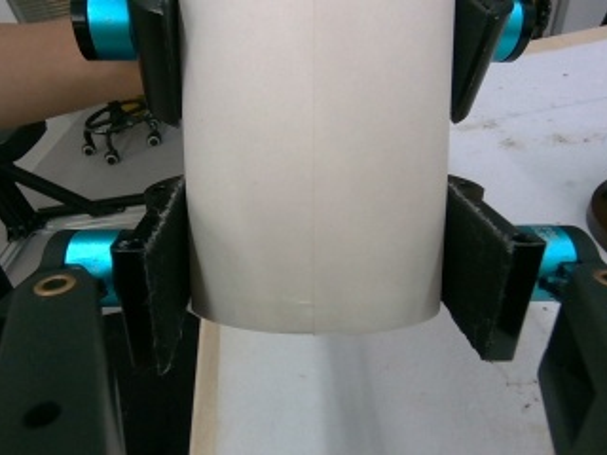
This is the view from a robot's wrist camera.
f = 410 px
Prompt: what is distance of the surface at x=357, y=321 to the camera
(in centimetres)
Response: 8.5 centimeters from the camera.

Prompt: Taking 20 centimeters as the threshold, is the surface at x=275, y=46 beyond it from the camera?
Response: No

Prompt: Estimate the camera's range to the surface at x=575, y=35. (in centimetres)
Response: 51.4 centimeters.

